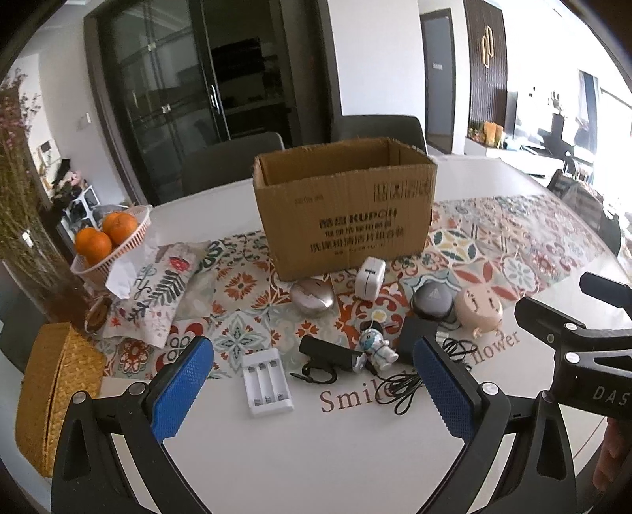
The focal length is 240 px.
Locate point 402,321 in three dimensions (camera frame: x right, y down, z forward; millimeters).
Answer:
(113, 67, 288)

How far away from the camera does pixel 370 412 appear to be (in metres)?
0.215

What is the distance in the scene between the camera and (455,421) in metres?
0.061

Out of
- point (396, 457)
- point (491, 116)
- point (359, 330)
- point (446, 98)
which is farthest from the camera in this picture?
point (446, 98)

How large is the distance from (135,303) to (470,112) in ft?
10.437

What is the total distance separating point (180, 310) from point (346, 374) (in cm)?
27.0

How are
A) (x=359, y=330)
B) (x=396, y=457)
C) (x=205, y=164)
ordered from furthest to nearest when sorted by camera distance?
(x=205, y=164)
(x=359, y=330)
(x=396, y=457)

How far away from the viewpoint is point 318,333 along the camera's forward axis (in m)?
0.292

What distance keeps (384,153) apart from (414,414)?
1.305ft

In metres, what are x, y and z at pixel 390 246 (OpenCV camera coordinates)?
(0.111, -0.033, 0.340)

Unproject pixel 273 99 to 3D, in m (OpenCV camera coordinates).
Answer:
(-0.527, -2.224, 2.600)

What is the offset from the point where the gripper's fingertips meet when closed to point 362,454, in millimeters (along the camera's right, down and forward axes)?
(49, 147, 52)

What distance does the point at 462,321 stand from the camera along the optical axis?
24.8 cm

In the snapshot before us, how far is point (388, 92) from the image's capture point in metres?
1.187

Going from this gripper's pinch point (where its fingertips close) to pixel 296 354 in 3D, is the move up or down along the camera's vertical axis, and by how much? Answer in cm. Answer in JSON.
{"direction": "down", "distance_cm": 6.7}

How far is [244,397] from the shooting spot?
0.240 metres

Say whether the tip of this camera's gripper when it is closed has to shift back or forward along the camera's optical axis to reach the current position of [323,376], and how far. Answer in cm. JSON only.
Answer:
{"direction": "forward", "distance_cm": 12.1}

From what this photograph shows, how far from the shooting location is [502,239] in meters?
0.368

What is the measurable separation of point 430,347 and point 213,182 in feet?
2.581

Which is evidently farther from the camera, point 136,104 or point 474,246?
point 136,104

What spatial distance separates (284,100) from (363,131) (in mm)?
937

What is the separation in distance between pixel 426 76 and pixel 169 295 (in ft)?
13.520

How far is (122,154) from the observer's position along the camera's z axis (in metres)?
1.160

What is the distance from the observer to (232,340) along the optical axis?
297 millimetres

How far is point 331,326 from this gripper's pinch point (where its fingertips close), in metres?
0.173

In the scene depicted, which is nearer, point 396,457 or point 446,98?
point 396,457
